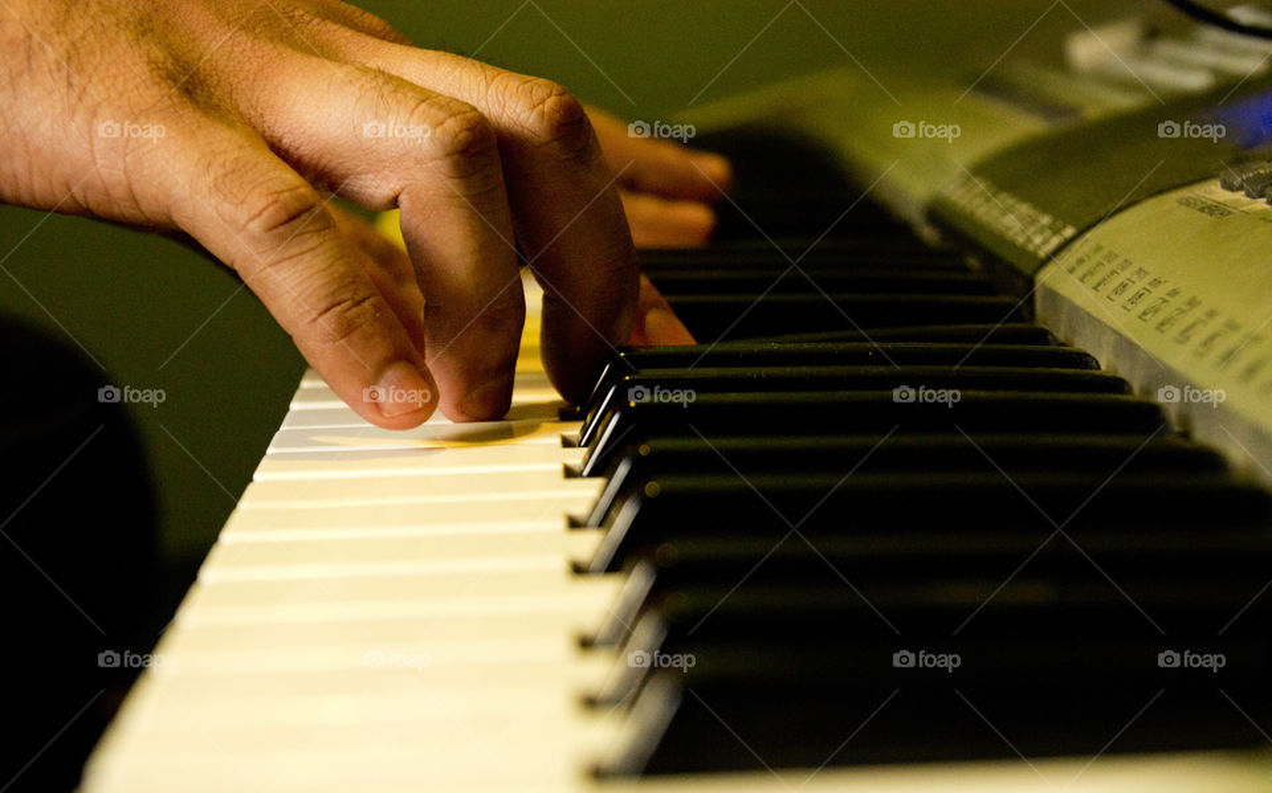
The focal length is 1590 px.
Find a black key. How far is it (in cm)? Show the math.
Location: (899, 460)
Edges: (607, 470), (1217, 454)
Apparent size = sqrt((1217 - 607)^2 + (470 - 454)^2) = 610 px
Physical size ≈ 8.3 cm
Depth = focal length * physical size / apparent size = 1590 * 8.3 / 610 = 21.6 cm
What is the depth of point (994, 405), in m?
0.231
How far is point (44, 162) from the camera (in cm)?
26.9
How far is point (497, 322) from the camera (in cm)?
25.4
